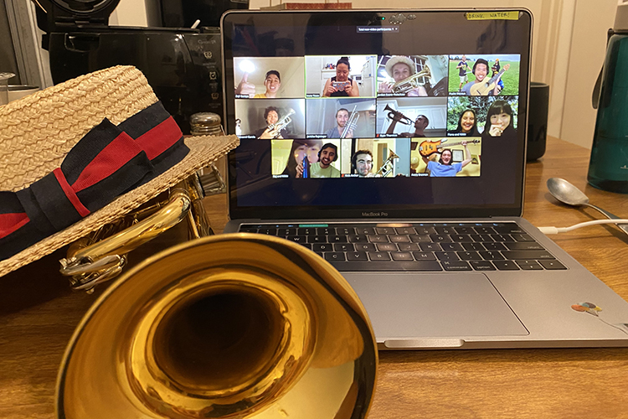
(1) Which would measure longer end to end, the laptop screen or the yellow sticky note?
Solution: The laptop screen.
(2) Find the depth of the laptop keyboard. I need it in m. A rough figure will do.
Solution: 0.54 m.
(3) how far between the yellow sticky note at (493, 15) and the laptop screen at (376, 113)
I need it in m. A rough figure will do.
Solution: 0.14 m.
